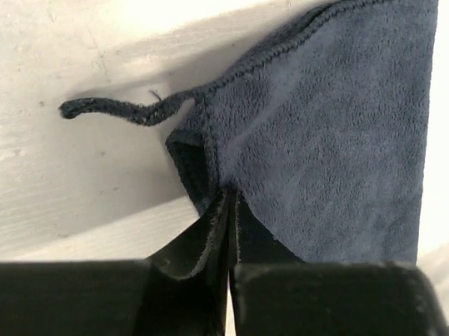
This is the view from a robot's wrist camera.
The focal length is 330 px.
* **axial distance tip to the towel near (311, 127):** 34mm.
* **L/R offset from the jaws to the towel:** 39mm right.
